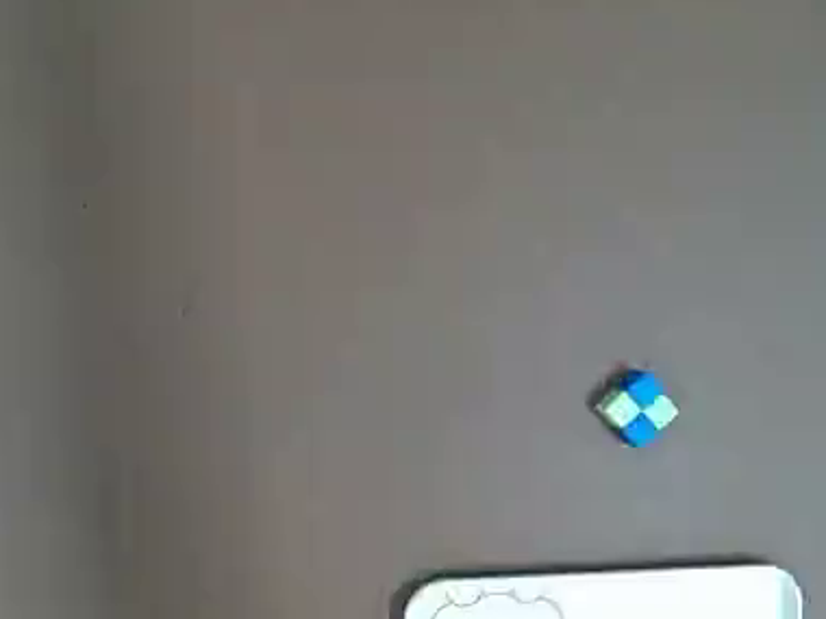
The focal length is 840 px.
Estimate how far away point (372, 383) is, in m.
0.615
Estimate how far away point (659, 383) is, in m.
0.623
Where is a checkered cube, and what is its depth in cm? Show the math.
Position in the image: (633, 405)
Endpoints: (612, 382), (662, 431)
Size in pixels = √((662 − 612)² + (431 − 382)²) = 70 px
Real size ≈ 4.9 cm
Distance from the camera = focal length × real size / size in pixels = 840 × 4.9 / 70 = 58.8 cm
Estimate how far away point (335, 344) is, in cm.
61.1
